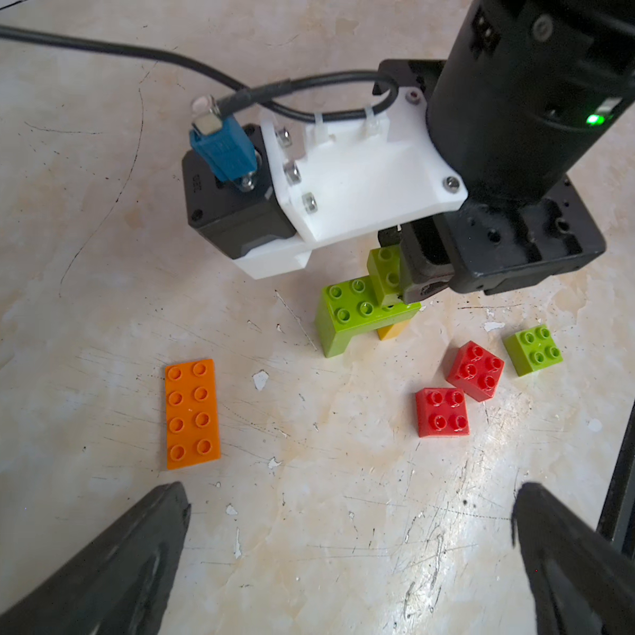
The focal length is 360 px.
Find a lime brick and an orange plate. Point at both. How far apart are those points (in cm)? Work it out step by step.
Lime brick: at (532, 349), depth ≈ 29.1 cm
Orange plate: at (193, 422), depth ≈ 23.6 cm
Difference across the image ≈ 25.7 cm
Depth difference = 29.1 - 23.6 = 5.5 cm
Total distance = sqrt(difference across the image^2 + depth difference^2) = sqrt(25.7^2 + 5.5^2) = 26.3 cm
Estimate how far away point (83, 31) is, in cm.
36.7
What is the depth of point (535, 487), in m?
0.091
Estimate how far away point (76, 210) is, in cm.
29.0
